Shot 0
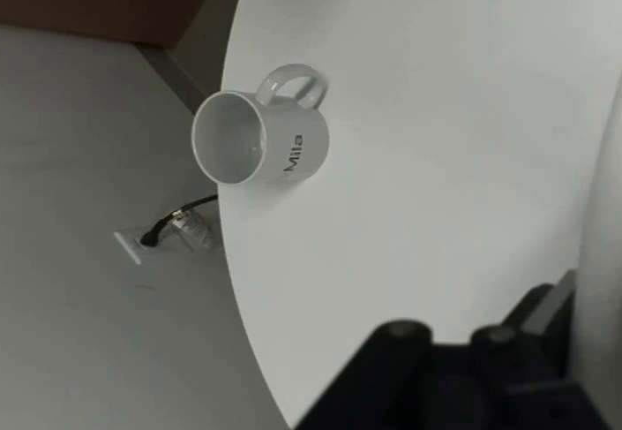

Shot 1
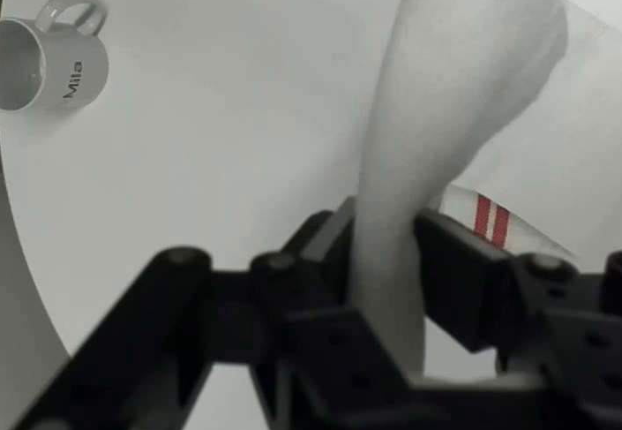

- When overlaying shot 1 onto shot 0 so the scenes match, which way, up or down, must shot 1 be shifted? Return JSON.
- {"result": "down"}
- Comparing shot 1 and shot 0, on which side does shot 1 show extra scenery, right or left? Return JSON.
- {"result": "right"}
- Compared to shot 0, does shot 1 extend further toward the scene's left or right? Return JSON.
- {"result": "right"}
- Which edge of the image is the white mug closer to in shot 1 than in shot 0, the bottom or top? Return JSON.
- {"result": "top"}
